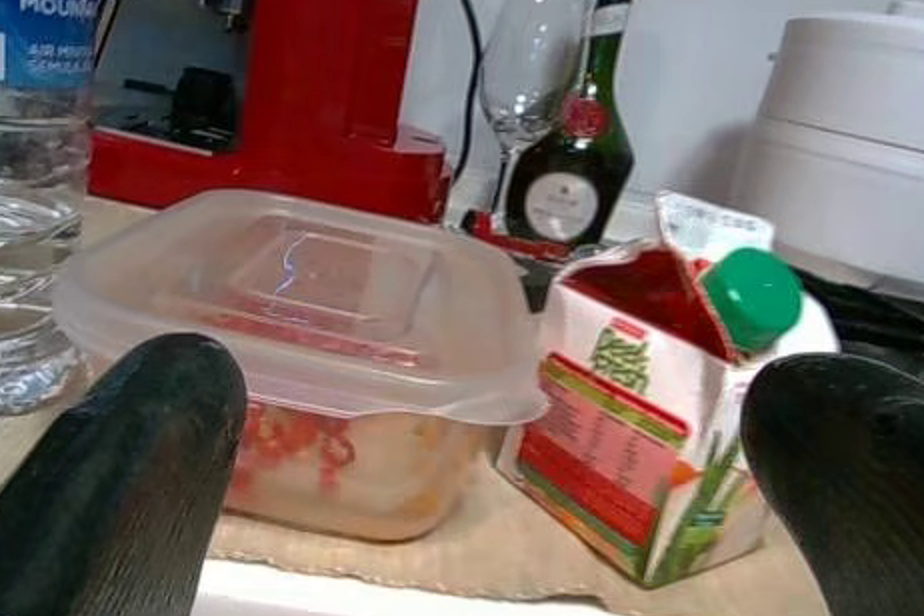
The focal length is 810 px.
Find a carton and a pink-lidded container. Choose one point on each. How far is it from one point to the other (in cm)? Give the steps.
Carton: at (633, 459), depth ≈ 23.4 cm
Pink-lidded container: at (367, 395), depth ≈ 19.3 cm
Difference in the image plane ≈ 7.7 cm
Depth difference = 23.4 − 19.3 = 4.1 cm
Distance = √(difference in the image plane² + depth difference²) = √(7.7² + 4.1²) = 8.7 cm
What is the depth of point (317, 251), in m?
0.30
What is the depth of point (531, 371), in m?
0.22
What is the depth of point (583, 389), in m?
0.25
